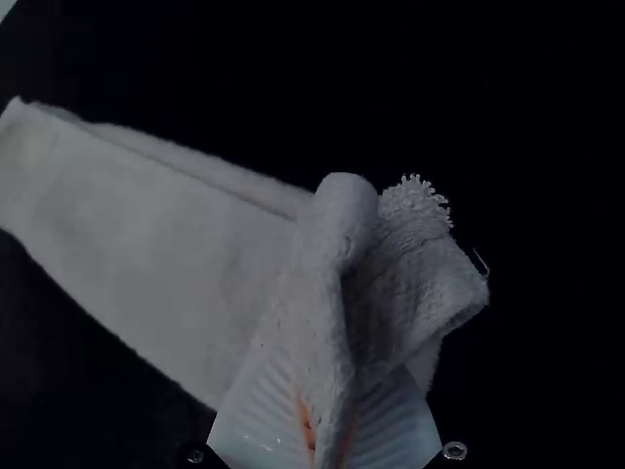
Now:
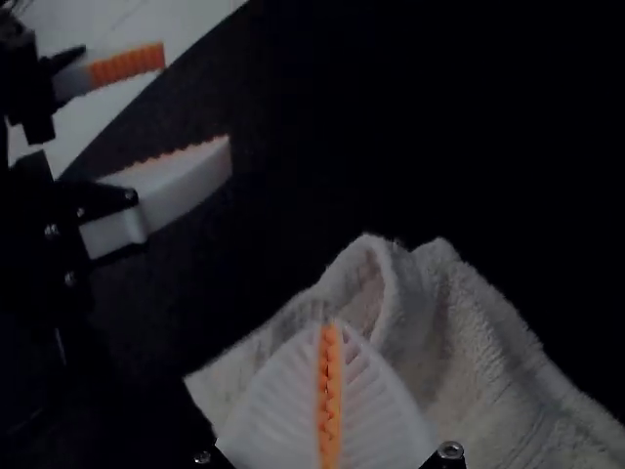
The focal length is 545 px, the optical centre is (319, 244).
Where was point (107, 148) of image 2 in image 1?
out of view
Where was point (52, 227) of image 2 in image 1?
out of view
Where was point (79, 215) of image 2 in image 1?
out of view
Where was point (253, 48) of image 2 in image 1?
out of view
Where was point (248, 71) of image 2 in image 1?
out of view
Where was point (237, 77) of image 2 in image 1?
out of view
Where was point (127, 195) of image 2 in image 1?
out of view
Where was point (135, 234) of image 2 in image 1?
out of view
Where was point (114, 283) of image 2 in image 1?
out of view
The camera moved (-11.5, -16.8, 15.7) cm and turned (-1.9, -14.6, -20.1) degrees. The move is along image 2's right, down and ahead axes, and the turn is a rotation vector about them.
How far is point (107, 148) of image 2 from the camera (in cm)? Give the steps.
Match in image 1: out of view, so can't triangulate
Depth ≈ 39.6 cm
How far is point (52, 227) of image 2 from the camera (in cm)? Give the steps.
Match in image 1: out of view, so can't triangulate
Depth ≈ 16.1 cm
